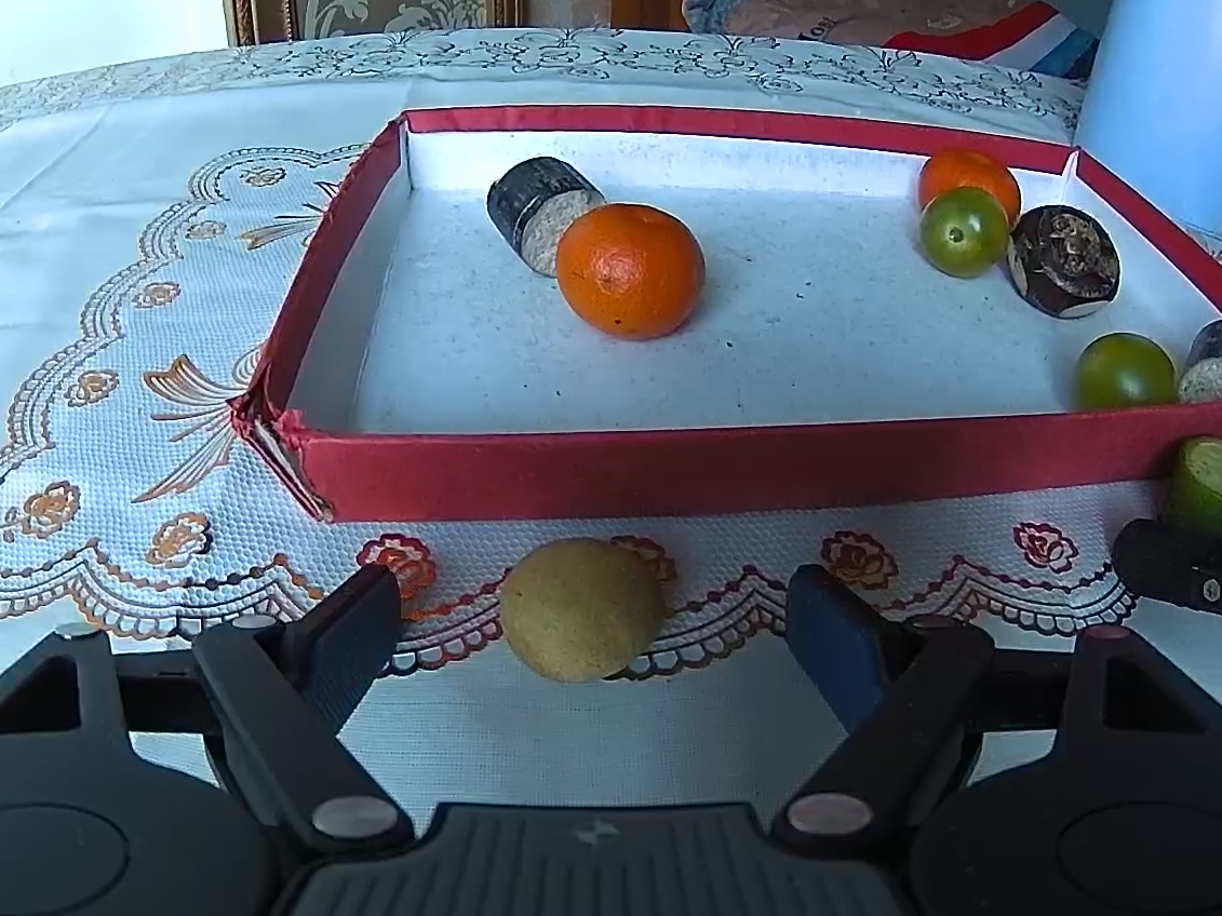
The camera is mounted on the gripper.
Input: After mirroring the image left-to-right, which would appear higher, the orange at x=630, y=268 or the pale blue kettle?
Output: the pale blue kettle
Input: Asked to hand over the left-hand one of the two as seen in the picture, which would you give, the orange at x=630, y=268 or the pale blue kettle?
Output: the orange
Input: Which side of the orange at x=630, y=268 is the inner side, facing the pale blue kettle, in the image, left or right?
Output: right
Input: Does the orange at x=630, y=268 fail to be nearer the lens than the pale blue kettle?
Output: no
